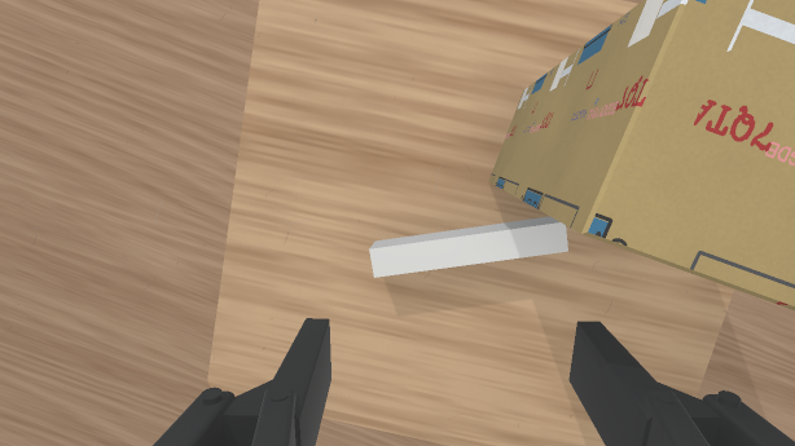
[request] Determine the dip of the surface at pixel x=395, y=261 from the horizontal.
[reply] 0°
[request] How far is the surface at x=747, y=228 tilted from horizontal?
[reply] 0°
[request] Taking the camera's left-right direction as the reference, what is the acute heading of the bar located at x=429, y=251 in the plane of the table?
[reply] 9°
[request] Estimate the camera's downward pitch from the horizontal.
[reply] 81°
